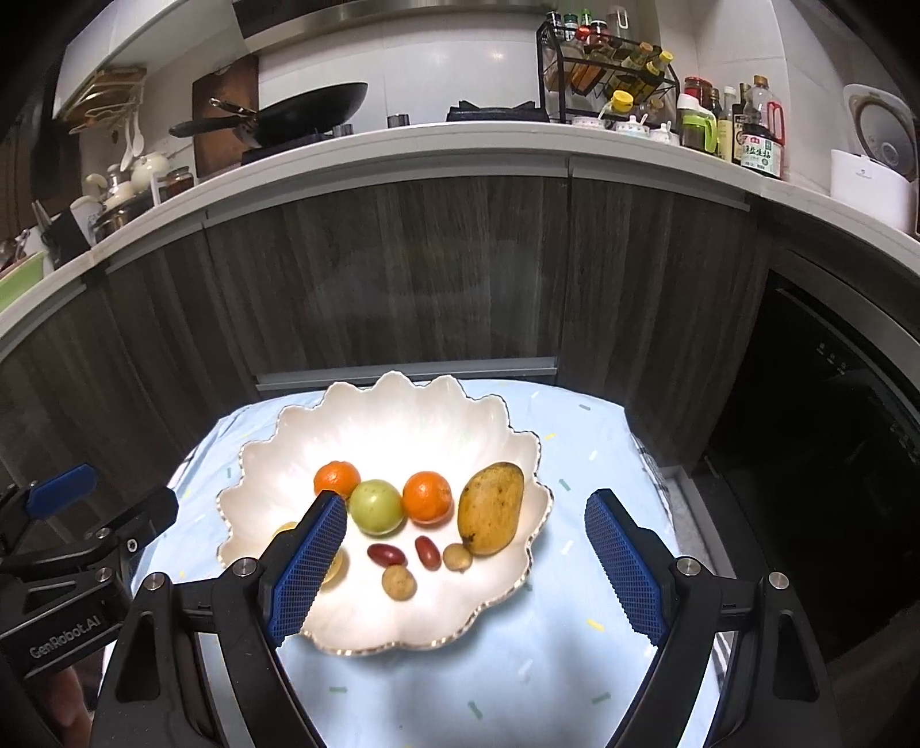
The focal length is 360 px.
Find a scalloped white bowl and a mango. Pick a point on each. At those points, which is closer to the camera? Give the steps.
Scalloped white bowl: at (403, 426), depth: about 37.2 cm
Mango: at (490, 510), depth: about 25.4 cm
Comparison: 25.4 < 37.2
Closer: mango
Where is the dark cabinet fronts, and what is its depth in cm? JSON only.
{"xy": [460, 277], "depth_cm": 51.4}
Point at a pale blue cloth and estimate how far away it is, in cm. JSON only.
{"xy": [552, 662], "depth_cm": 19.6}
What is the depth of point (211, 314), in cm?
52.2
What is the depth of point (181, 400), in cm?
63.9
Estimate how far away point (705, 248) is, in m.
0.463
